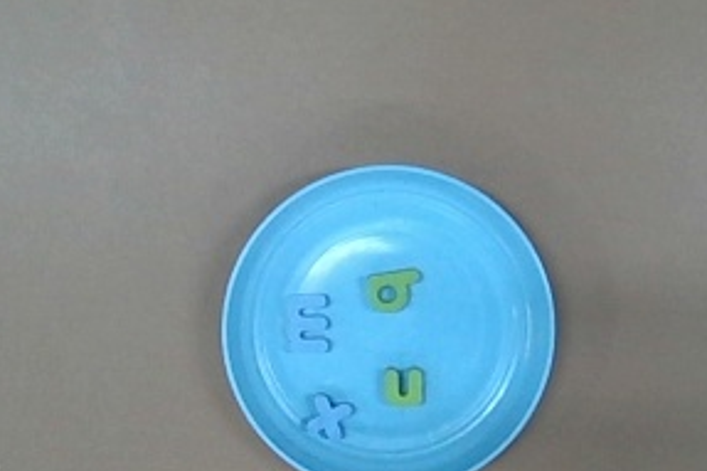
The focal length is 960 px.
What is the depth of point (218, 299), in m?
0.594
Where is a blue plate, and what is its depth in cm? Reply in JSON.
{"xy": [390, 319], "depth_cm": 59.6}
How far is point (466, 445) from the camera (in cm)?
59.4
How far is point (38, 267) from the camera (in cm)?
58.7
